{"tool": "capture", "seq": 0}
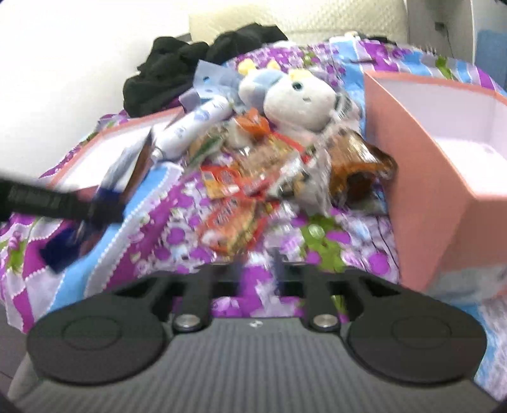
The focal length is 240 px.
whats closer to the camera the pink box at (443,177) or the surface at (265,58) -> pink box at (443,177)
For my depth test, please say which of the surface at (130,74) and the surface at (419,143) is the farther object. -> surface at (130,74)
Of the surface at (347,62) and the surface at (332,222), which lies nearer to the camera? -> surface at (332,222)
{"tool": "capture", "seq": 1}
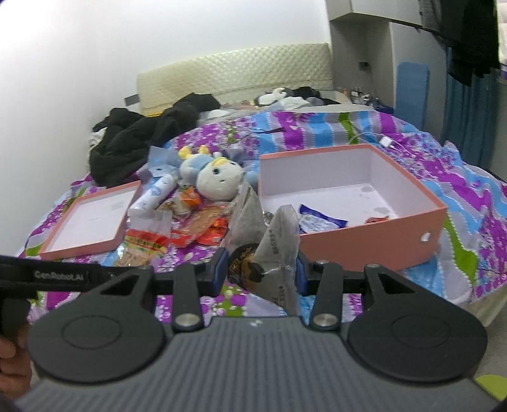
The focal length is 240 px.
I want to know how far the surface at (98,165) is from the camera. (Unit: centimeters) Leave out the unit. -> 85.7
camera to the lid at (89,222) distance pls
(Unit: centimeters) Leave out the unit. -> 64.3
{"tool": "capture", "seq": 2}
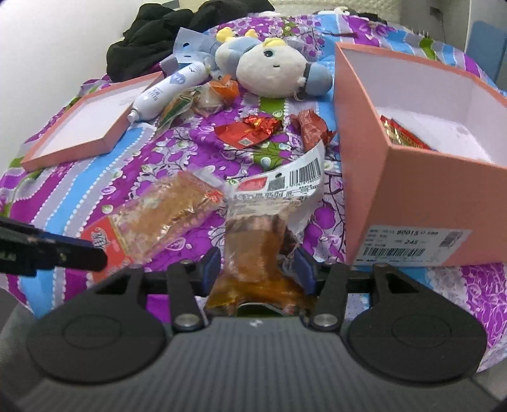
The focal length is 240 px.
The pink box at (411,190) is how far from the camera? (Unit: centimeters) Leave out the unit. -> 11.2
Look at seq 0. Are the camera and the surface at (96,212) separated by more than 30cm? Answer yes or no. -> no
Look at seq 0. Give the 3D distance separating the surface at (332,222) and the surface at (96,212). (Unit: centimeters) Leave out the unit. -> 21.6
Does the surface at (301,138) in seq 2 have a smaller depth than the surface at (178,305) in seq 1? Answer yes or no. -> no
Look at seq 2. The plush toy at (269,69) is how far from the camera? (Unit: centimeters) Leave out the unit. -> 36.2
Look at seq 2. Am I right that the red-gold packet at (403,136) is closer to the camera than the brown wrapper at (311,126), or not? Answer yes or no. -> yes
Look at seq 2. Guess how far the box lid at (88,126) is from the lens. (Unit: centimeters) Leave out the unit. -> 45.7
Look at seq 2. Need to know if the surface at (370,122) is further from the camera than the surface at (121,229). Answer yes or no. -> no
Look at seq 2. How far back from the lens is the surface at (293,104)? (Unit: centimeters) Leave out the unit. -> 39.5
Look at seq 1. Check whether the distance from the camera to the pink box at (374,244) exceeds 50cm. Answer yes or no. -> no
